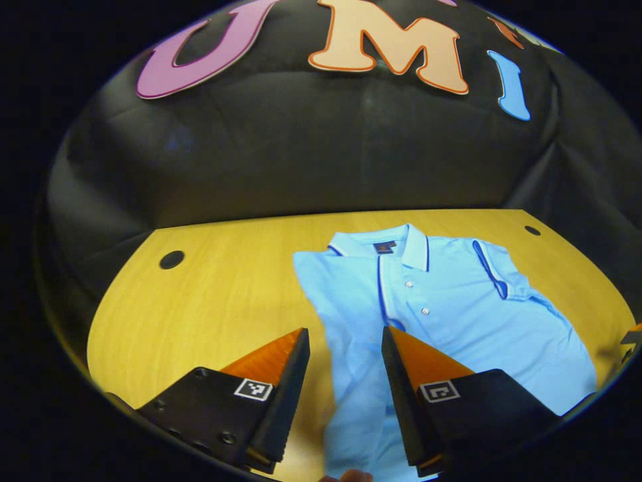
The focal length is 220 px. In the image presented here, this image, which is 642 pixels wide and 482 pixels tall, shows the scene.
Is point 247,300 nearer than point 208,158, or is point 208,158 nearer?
point 247,300

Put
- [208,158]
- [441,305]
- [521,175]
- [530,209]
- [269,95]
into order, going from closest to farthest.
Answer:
[441,305] → [269,95] → [208,158] → [521,175] → [530,209]

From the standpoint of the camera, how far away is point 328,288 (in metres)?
0.255

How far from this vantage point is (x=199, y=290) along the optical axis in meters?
0.251

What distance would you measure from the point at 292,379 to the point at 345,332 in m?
0.124

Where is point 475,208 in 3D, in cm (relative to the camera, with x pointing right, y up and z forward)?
(41.7, 10.7, 47.0)

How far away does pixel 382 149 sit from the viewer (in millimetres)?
354

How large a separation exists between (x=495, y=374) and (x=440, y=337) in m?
0.149

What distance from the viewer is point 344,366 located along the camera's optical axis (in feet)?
0.537

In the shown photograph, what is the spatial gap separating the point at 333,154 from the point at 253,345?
13.79 inches

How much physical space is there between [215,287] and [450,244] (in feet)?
1.252

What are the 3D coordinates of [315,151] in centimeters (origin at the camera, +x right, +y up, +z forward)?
(-1.4, 17.9, 35.0)

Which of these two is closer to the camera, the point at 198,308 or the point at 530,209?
the point at 198,308

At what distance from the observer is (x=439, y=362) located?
0.264 feet

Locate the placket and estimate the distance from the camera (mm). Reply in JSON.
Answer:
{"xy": [391, 294], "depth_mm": 242}

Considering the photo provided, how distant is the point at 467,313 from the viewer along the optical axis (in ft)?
0.659

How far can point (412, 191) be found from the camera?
42.0cm

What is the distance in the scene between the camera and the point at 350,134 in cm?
33.3
